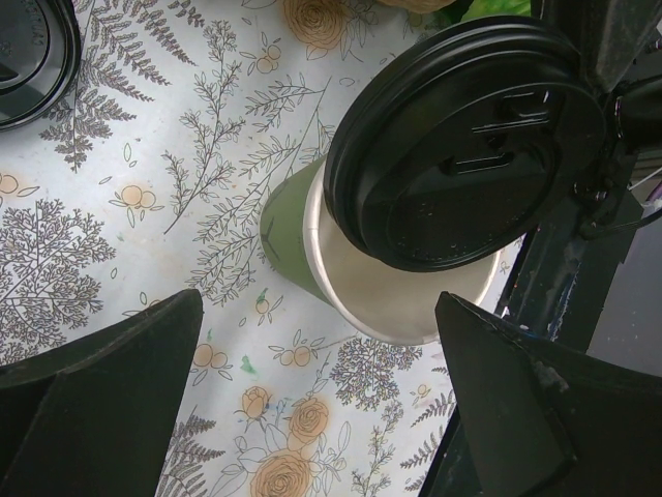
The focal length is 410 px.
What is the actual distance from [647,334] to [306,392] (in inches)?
15.60

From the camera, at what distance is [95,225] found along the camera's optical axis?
0.663 feet

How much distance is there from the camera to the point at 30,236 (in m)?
0.191

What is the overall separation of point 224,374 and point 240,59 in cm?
18.0

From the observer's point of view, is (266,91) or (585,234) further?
(585,234)

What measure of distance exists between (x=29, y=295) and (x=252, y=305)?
110 millimetres

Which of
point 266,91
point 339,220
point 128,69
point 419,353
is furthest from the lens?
point 419,353

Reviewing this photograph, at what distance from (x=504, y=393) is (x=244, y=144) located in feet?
0.619

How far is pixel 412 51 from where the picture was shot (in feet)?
0.347

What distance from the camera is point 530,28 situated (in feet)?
0.340

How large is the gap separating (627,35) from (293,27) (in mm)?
185

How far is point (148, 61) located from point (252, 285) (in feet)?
0.432

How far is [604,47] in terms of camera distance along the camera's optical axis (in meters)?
0.104

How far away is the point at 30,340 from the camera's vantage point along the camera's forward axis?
0.193 metres

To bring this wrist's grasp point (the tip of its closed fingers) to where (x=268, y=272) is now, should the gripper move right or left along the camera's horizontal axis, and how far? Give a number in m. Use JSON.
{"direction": "left", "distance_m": 0.031}

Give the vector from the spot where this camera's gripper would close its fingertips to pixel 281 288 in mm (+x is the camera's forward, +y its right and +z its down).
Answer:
(96, -23, 4)

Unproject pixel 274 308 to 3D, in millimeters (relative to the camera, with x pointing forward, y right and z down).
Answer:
(245, -29, 34)

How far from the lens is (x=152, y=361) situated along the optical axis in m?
0.108

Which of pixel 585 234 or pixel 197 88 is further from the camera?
pixel 585 234

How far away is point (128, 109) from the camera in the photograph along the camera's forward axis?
8.11 inches

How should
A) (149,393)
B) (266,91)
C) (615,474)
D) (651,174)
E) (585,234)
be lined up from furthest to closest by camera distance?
(651,174) > (585,234) > (266,91) > (149,393) > (615,474)

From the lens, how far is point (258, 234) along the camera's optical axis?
0.236 metres

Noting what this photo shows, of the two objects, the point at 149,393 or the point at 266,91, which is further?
the point at 266,91

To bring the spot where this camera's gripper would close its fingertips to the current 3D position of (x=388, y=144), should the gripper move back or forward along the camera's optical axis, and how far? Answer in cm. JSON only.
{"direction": "back", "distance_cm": 3.9}

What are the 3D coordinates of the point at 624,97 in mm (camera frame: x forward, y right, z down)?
(359, 270, -138)

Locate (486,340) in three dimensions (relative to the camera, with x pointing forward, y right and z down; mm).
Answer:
(105, 43, 23)

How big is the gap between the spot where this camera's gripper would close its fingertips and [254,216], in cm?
10.4
